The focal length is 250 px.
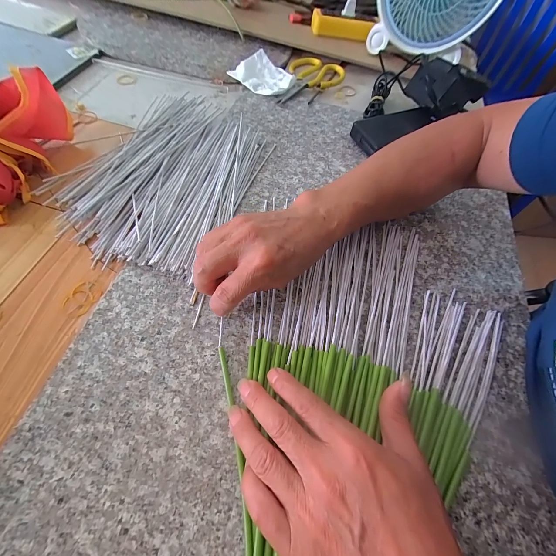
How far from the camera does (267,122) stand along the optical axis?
41.0cm

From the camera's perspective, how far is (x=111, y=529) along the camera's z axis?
178 mm

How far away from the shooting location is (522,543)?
0.634ft

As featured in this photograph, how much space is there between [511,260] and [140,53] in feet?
2.390

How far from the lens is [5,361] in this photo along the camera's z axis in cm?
23.1

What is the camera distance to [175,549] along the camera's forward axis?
0.176 m

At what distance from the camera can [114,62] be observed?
486 mm

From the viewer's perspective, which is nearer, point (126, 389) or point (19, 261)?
point (126, 389)

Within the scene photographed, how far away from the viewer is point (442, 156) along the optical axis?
10.12 inches

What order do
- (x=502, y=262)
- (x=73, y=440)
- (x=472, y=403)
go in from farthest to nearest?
(x=502, y=262)
(x=472, y=403)
(x=73, y=440)

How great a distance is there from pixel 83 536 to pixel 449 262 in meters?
0.429

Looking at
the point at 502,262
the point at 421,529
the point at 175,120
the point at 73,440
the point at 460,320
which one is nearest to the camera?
the point at 421,529

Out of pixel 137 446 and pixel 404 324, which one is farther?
pixel 404 324

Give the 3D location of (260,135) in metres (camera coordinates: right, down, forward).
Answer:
(-0.028, -0.226, 0.392)

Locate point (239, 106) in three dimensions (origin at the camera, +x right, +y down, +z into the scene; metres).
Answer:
(-0.067, -0.294, 0.423)

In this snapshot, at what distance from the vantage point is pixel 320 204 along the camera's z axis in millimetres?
244

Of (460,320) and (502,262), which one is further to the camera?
(502,262)

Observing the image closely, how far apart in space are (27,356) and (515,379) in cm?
47.7

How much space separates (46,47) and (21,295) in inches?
21.09

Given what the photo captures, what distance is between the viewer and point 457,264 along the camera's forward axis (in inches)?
12.15

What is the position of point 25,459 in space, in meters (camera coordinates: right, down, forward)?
(-0.195, 0.141, 0.191)

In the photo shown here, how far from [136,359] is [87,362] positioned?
0.042 metres

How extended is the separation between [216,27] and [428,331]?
0.713m
